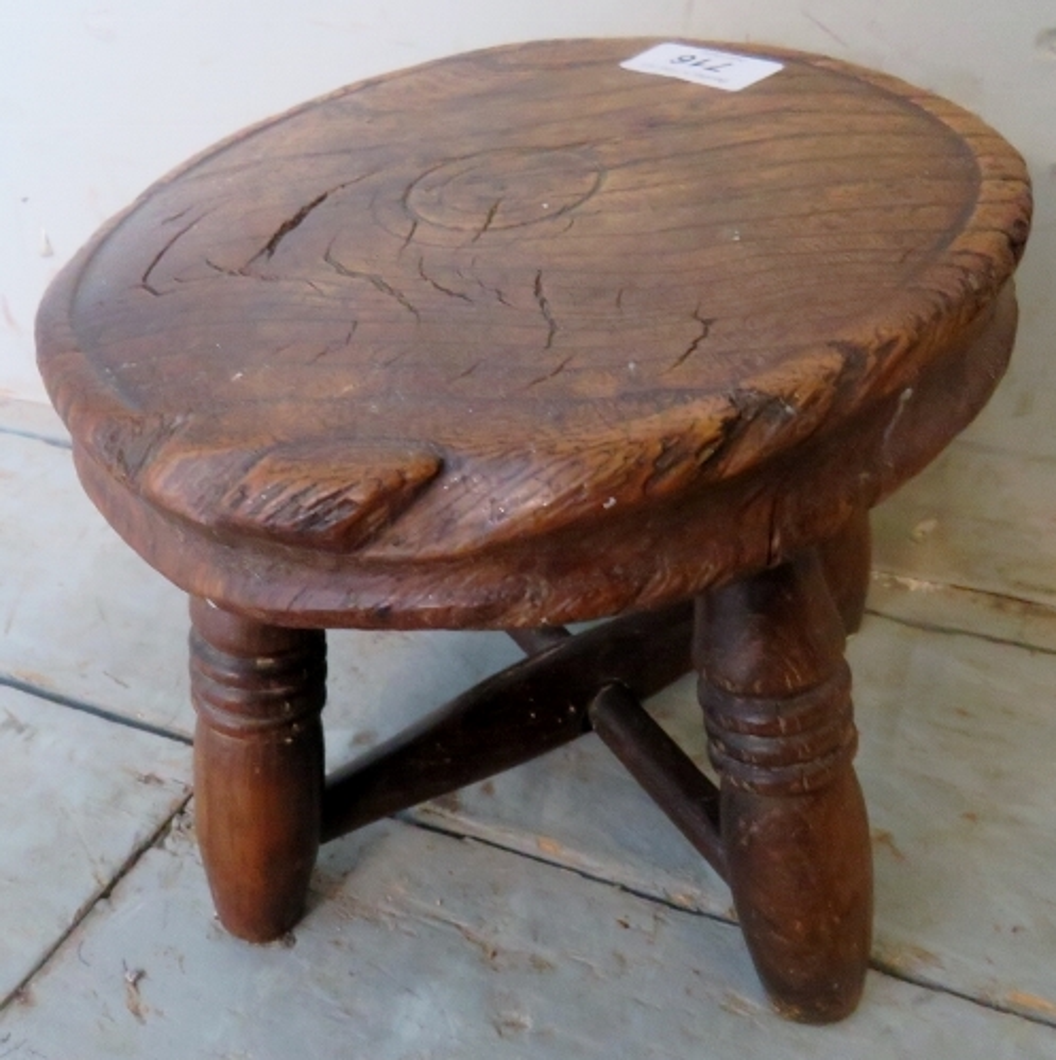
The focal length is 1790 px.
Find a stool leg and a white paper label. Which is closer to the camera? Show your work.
Stool leg: at (789, 784), depth ≈ 50.3 cm
White paper label: at (702, 66), depth ≈ 60.1 cm
Compare the depths: 50.3 < 60.1
Closer to the camera: stool leg
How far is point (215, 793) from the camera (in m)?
0.552
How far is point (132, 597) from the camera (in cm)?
78.4
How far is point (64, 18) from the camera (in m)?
0.795
